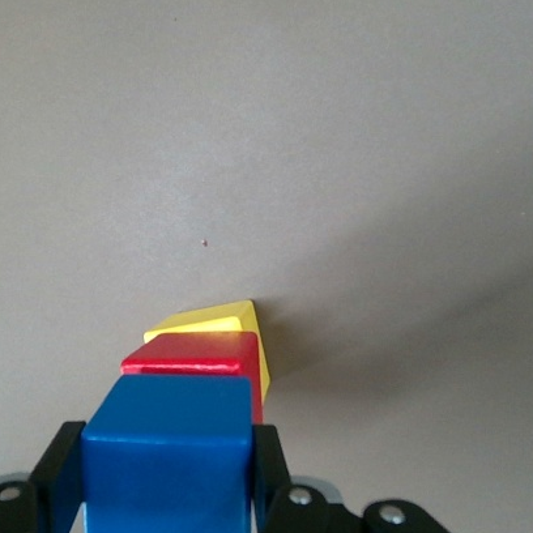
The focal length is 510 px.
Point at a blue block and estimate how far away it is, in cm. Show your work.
Pixel: (169, 436)
Edge pixels: (84, 477), (247, 477)
Apparent size = 247 - 84 = 163 px
Physical size ≈ 4.6 cm
Distance = focal length · physical size / apparent size = 510 · 4.6 / 163 = 14.4 cm
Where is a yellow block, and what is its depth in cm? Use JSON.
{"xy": [230, 318], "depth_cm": 24.4}
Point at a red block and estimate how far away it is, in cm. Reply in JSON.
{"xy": [190, 352], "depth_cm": 20.4}
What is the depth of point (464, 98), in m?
0.249
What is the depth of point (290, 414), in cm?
28.6
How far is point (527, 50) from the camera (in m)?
0.240
